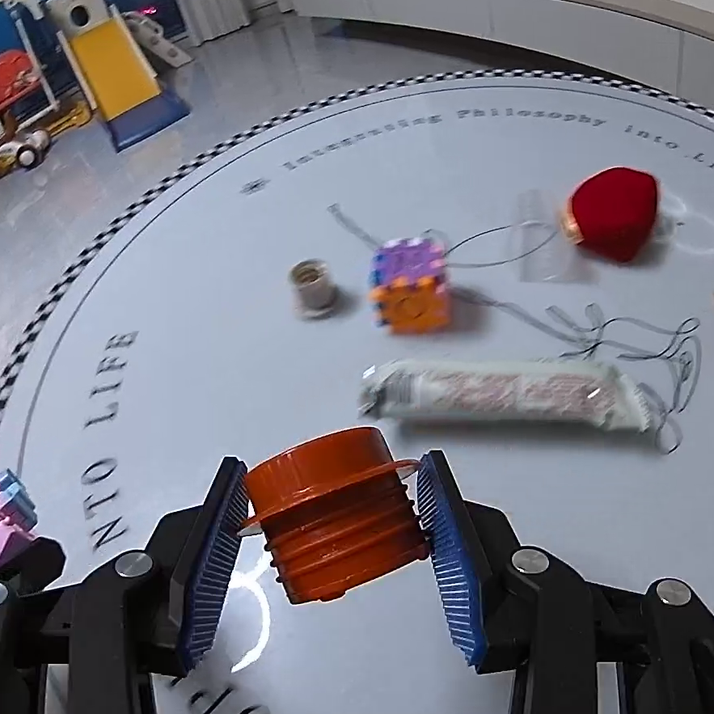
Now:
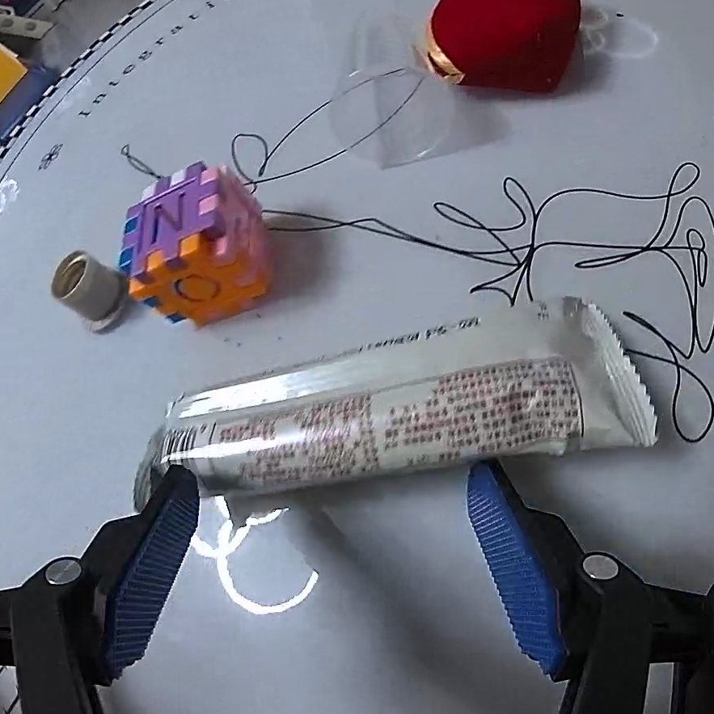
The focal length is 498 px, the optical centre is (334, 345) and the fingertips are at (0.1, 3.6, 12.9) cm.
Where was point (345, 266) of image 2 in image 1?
[491, 326]
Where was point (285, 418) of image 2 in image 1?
[471, 377]
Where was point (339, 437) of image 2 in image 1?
[498, 390]
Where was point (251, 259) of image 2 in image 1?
[445, 303]
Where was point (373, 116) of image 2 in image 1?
[520, 247]
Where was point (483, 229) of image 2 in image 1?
[573, 326]
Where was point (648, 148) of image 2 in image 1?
[672, 304]
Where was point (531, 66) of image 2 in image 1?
[619, 244]
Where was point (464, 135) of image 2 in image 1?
[573, 274]
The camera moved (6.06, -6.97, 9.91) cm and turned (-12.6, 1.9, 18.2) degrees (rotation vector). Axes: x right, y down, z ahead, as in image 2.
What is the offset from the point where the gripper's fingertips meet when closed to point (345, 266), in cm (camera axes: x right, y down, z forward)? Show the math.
Same point in image 1: (491, 326)
Lens distortion: too large to triangulate
Depth ≈ 16.6 cm
Right of the camera = (x - centre x) * depth / focal length = (345 - 334) * 16.6 / 498 = 0.4 cm
Down from the camera = (y - centre y) * depth / focal length = (266 - 345) * 16.6 / 498 = -2.6 cm
Offset = (right, down, depth) - fingertips = (0.4, -2.6, 16.6) - (0.1, 3.6, 12.9) = (0.3, -6.2, 3.7) cm
Between the fingers? no
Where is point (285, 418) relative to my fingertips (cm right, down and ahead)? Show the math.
Same point in image 1: (471, 377)
Lens distortion: small
With the camera's turn undone = (471, 377) rotated by (12.6, -1.9, -18.2) degrees = (442, 226)
Parallax in y = 226 - 418 = -192 px
Pixels from centre = 226 - 345 = -119 px
Depth = (focal length * move down - pixels from centre * move ahead) / parallax = (498 * (-6.97) - (-119) * 9.91) / (-192) = (-3471.06 - (-1179.29)) / (-192) = -2291.77 / (-192) = 11.9 cm
Right of the camera = (x - centre x) * depth / focal length = (285 - 334) * 11.9 / 498 = -1.2 cm
Down from the camera = (y - centre y) * depth / focal length = (418 - 345) * 11.9 / 498 = 1.7 cm
Offset = (right, down, depth) - fingertips = (-1.2, 1.7, 11.9) - (0.1, 3.6, 12.9) = (-1.3, -1.9, -1.0) cm
Between the fingers? no
